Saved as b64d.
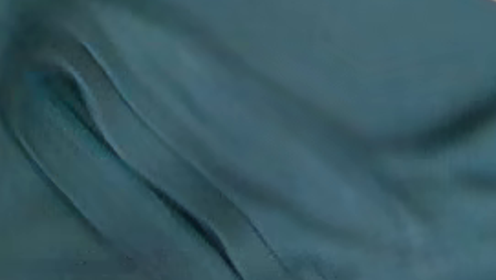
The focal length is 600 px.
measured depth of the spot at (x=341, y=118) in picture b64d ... 10.6 inches.
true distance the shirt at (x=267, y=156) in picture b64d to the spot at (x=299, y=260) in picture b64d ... 1.9 inches.
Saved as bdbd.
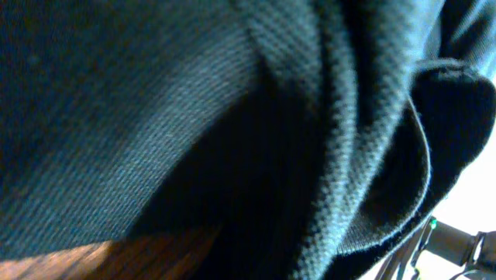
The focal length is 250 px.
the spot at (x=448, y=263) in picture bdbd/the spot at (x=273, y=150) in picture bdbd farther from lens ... The spot at (x=448, y=263) in picture bdbd.
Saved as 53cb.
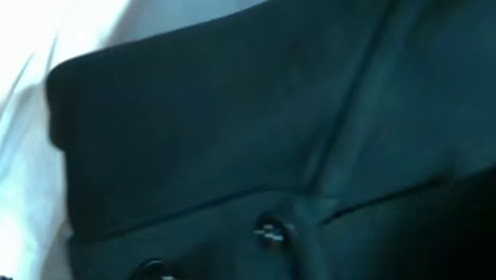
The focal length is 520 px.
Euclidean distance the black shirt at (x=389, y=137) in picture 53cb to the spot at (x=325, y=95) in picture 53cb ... 0.9 inches.
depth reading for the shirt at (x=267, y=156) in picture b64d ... 10.2 inches.
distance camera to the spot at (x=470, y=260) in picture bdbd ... 15.1 inches.
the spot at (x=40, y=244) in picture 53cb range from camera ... 7.4 inches.
